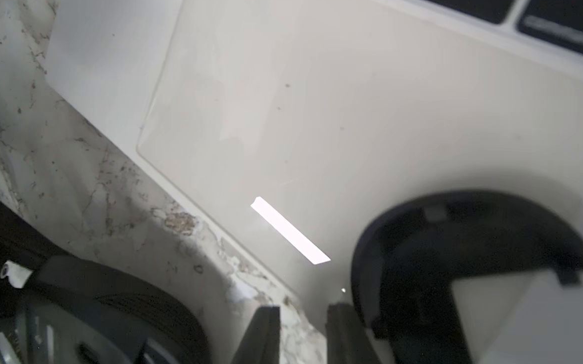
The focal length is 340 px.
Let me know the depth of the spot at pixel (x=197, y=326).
Approximately 14.4 centimeters.
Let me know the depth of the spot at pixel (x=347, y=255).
Approximately 10.2 centimeters.
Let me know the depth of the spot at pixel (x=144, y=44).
Approximately 13.5 centimeters.
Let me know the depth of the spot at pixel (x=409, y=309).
Approximately 9.4 centimeters.
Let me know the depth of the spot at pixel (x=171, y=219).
Approximately 15.0 centimeters.
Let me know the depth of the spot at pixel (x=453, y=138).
Approximately 8.3 centimeters.
